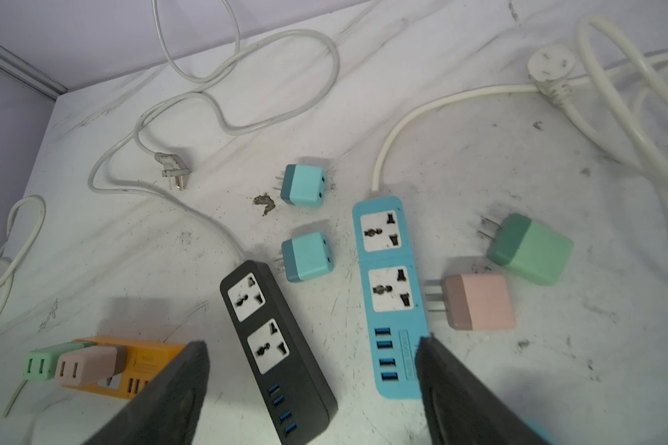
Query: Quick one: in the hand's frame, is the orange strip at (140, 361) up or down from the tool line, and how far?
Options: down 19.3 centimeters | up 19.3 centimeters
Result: down 19.3 centimeters
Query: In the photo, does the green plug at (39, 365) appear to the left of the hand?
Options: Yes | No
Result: Yes
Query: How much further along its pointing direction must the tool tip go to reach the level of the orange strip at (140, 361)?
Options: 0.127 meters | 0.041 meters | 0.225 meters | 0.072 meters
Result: 0.127 meters
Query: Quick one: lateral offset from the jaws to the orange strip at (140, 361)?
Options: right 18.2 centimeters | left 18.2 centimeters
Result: left 18.2 centimeters
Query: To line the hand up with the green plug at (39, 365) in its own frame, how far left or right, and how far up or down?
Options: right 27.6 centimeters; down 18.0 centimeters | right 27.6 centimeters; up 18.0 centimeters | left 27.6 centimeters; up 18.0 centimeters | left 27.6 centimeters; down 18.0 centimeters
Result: left 27.6 centimeters; down 18.0 centimeters
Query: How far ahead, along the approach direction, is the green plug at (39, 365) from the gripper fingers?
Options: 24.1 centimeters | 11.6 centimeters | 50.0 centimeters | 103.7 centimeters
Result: 11.6 centimeters
